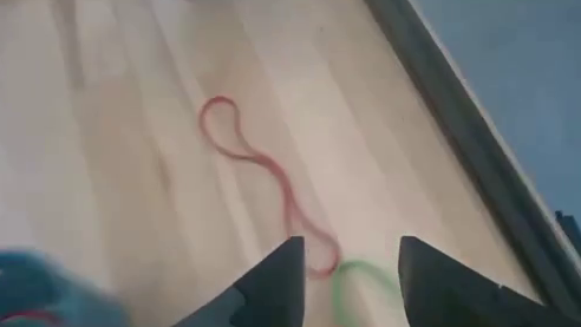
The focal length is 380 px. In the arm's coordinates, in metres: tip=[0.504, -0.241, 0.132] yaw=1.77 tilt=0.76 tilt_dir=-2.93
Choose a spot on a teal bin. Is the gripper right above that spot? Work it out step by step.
Teal bin: pixel (0, 290)
Where the gripper would land: (328, 313)
Error right in the picture ≈ -0.176 m
Error up in the picture ≈ 0.008 m
Picture right, in the arm's axes = (cos(yaw), sin(yaw)) = (cos(1.77), sin(1.77)) = (-0.198, 0.980)
Picture up, in the arm's axes = (-sin(yaw), cos(yaw)) = (-0.980, -0.198)
Move = error right * picture right + error up * picture up = -0.176 * (-0.198, 0.980) + 0.008 * (-0.980, -0.198) = (0.027, -0.174) m
Target = tip + move = (0.504, -0.241) + (0.027, -0.174) = (0.531, -0.415) m
Distance to move = sqrt(0.027^2 + (-0.174)^2) = 0.176 m
Lined up (within 0.02 m)? 0.176 >= 0.02, so no
